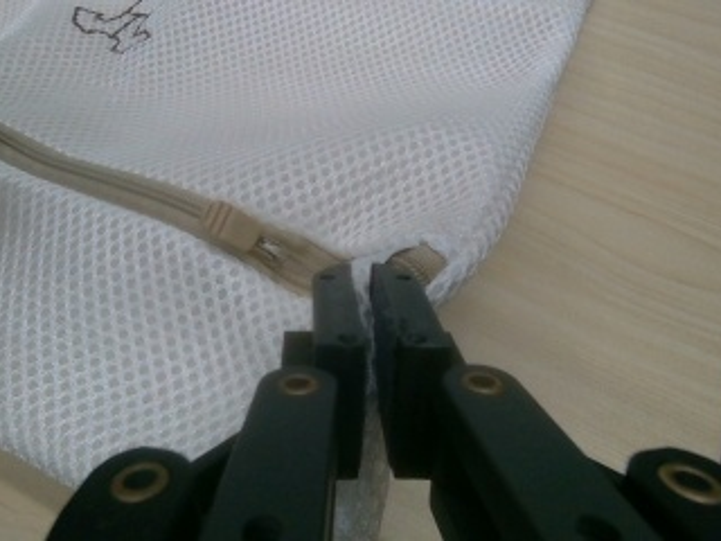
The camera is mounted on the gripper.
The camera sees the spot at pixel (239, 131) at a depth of 0.188 m.
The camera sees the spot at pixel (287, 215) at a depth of 0.148 m.
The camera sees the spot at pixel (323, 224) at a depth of 0.147 m.
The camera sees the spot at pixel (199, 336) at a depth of 0.122 m.
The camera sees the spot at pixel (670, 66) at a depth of 0.252 m.
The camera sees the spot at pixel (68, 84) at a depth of 0.202 m.
